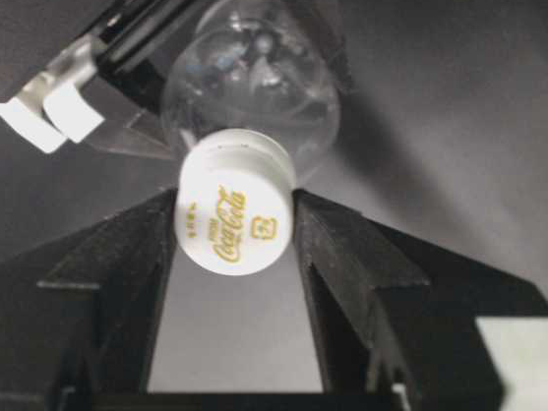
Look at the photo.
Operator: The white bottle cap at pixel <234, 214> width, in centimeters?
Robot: ~3.0 centimeters
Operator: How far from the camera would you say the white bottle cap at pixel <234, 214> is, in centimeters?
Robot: ~17.0 centimeters
